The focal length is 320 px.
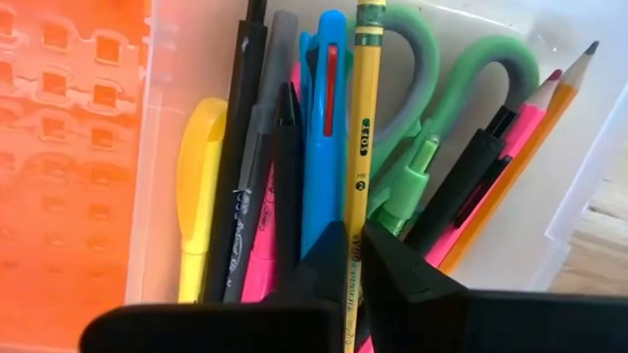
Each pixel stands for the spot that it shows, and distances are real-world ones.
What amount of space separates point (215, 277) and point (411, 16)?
0.399 ft

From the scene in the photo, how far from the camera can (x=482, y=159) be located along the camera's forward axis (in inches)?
4.03

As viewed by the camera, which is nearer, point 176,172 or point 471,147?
point 471,147

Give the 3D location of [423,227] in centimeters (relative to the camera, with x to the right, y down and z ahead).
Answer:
(3.9, 1.8, 11.3)

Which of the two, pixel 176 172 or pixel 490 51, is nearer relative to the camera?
pixel 490 51

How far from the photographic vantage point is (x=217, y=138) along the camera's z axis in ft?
0.391

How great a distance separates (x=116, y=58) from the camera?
0.119 m

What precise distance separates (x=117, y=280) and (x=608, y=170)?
21.3 centimetres

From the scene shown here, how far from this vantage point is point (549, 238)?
0.132 metres

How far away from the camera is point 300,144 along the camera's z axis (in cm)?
10.4

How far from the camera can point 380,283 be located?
72 millimetres

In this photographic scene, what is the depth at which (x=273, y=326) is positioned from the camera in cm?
3.5

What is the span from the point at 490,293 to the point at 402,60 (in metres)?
0.096

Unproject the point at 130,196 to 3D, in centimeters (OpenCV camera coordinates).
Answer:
(-7.7, 0.8, 13.5)

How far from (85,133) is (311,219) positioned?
9.7 centimetres

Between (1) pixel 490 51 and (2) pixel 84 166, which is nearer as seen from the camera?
(1) pixel 490 51

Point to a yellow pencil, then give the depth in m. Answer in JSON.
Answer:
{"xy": [363, 147], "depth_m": 0.092}

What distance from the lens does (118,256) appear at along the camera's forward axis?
144 mm
